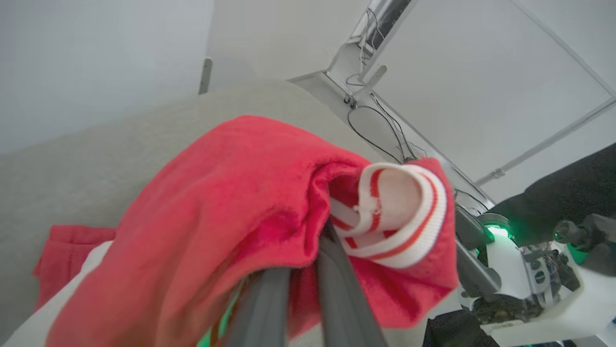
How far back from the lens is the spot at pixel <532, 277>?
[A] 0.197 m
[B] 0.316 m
[A]
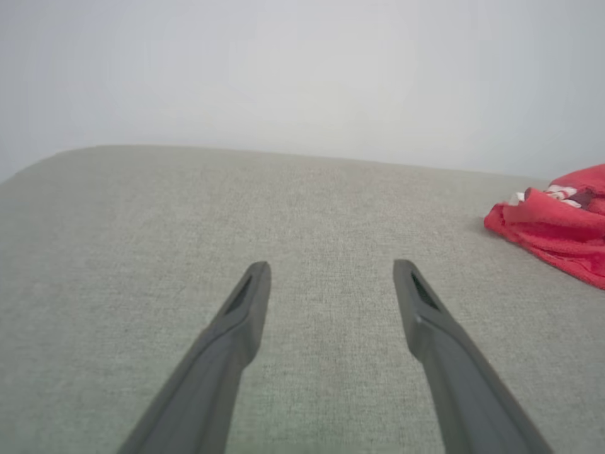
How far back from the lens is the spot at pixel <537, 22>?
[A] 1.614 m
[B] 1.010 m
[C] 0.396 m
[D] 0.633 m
[C]
